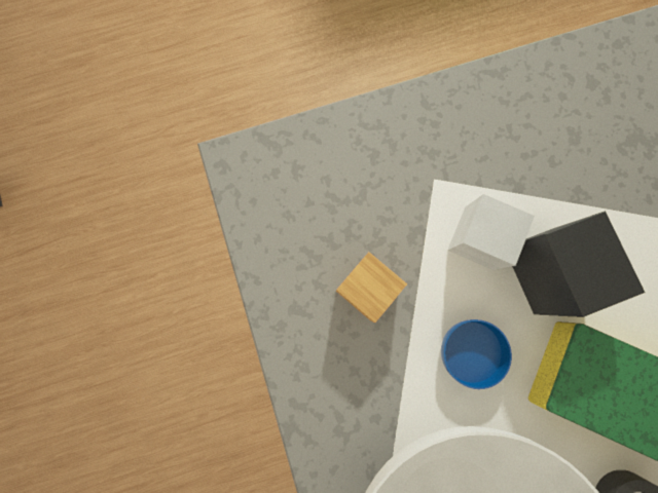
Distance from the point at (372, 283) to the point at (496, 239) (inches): 4
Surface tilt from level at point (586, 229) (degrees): 0
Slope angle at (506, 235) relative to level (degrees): 0
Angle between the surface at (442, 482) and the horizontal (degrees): 0
